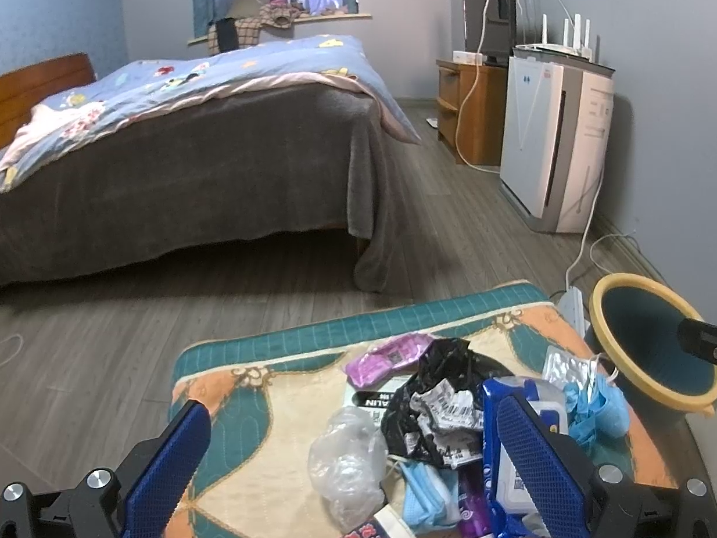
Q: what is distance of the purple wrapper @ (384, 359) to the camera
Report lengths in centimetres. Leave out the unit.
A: 37.4
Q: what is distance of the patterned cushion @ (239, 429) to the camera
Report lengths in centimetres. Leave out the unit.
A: 34.6
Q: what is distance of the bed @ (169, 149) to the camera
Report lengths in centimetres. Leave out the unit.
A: 71.2
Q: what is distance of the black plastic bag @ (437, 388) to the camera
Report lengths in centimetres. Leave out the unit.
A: 30.7
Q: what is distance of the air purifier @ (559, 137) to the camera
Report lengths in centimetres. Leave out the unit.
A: 85.4
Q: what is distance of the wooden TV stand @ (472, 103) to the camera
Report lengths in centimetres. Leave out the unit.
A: 135.5
